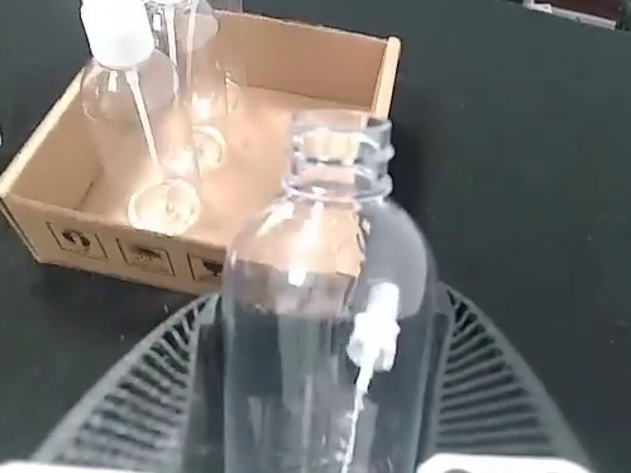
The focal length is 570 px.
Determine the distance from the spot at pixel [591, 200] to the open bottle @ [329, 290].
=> 25.3 centimetres
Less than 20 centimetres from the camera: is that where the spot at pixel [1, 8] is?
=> Nope.
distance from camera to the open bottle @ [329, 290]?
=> That's 10.0 centimetres.
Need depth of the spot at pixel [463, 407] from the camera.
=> About 8.9 centimetres.
